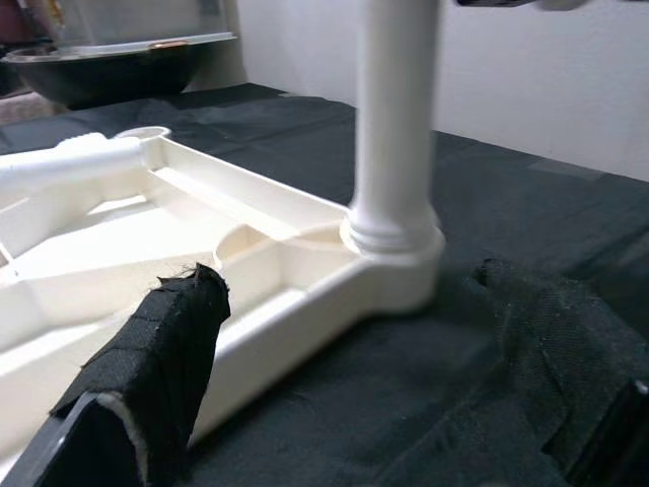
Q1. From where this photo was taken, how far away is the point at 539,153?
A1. around 487 millimeters

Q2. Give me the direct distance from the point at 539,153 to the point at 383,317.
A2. around 373 millimeters

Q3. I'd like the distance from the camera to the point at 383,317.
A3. around 230 millimeters

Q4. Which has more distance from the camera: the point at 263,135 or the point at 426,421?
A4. the point at 263,135

